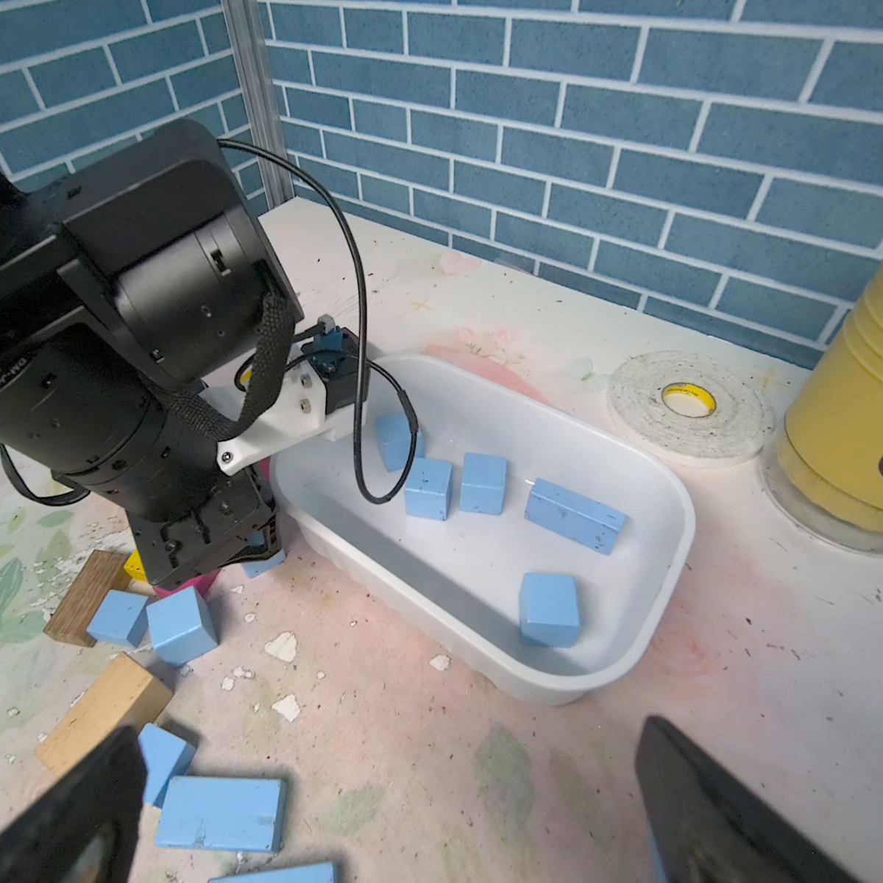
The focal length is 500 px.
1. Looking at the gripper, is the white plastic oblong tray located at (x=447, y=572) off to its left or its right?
right
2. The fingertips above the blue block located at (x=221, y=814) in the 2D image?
yes
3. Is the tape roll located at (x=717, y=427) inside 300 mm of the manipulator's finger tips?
no
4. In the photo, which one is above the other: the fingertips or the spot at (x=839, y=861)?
the fingertips
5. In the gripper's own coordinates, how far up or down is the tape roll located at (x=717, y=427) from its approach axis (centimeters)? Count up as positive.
-7.1
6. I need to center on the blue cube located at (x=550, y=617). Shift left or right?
right
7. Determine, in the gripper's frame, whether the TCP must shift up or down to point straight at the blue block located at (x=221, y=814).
down
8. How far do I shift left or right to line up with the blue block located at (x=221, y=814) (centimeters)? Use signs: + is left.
8.2
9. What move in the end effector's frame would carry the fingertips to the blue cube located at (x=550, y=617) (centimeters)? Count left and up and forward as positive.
(-9.7, -11.7, 15.7)
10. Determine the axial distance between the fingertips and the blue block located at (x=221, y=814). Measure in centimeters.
8.8
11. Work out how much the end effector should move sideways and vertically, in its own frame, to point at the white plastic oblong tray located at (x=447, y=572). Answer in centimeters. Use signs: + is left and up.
(-4.5, -13.2)
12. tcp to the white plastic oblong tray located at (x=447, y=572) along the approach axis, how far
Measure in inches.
8.4
